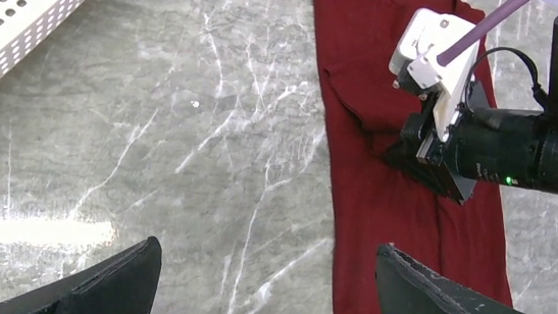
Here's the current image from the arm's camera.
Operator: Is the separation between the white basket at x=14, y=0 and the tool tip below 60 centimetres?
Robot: yes
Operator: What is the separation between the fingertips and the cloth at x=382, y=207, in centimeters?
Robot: That's about 29 centimetres.
